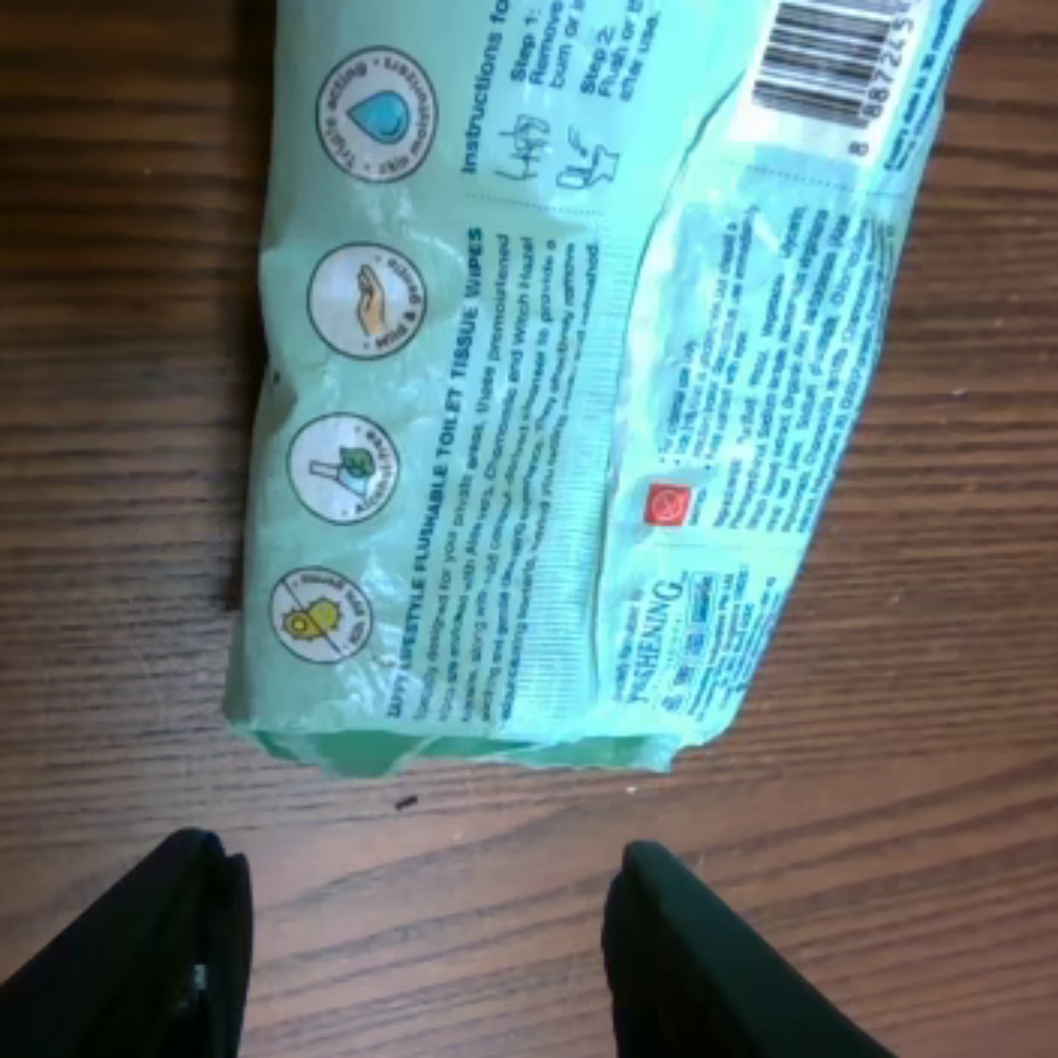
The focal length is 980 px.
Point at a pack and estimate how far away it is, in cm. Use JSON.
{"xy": [554, 389], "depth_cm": 11.3}
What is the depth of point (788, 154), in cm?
10.8
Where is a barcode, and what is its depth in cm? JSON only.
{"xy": [858, 40], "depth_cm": 10.2}
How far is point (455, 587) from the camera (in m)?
0.120
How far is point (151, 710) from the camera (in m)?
0.154
